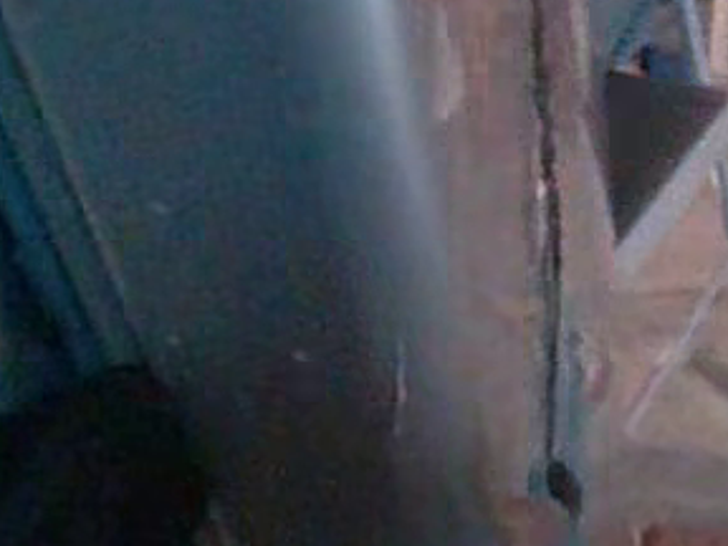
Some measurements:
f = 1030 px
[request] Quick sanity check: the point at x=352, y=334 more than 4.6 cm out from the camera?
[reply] yes
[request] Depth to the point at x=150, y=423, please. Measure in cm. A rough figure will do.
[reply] 9 cm
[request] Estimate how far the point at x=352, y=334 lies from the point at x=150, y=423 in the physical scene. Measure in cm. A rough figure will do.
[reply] 2 cm
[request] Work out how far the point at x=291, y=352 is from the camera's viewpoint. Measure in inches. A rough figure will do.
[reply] 4 in
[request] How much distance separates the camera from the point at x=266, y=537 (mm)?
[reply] 102 mm
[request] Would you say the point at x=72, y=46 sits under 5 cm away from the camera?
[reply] no
